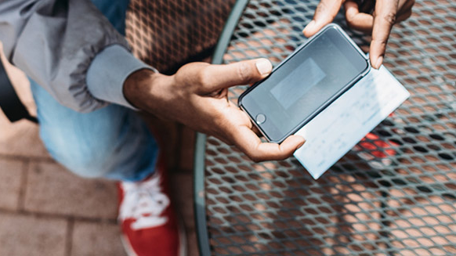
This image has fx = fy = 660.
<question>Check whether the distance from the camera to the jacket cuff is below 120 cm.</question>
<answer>Yes.</answer>
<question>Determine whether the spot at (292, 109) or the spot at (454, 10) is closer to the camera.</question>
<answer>The spot at (292, 109).</answer>
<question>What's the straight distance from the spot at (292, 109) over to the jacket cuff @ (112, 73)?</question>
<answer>Approximately 23.9 cm.</answer>
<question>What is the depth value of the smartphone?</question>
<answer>Approximately 68.5 cm.</answer>
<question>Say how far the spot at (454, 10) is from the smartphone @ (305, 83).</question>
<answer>Approximately 25.4 cm.</answer>
